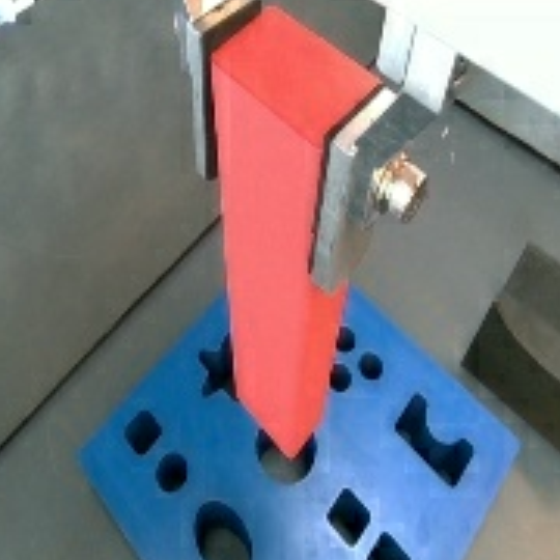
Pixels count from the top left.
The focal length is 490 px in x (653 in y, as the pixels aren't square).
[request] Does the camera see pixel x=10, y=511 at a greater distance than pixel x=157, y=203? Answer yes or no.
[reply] No.
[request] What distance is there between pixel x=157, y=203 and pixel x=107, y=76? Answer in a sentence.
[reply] The straight-line distance between pixel x=157, y=203 and pixel x=107, y=76 is 96 millimeters.
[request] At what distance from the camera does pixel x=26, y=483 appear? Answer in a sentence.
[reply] In camera coordinates, pixel x=26, y=483 has a depth of 376 millimeters.
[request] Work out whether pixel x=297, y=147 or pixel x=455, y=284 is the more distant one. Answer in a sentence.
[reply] Out of pixel x=297, y=147 and pixel x=455, y=284, the one further from the camera is pixel x=455, y=284.
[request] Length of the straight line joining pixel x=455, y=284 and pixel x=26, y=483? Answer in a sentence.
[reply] Pixel x=26, y=483 lies at a distance from pixel x=455, y=284 of about 407 millimeters.
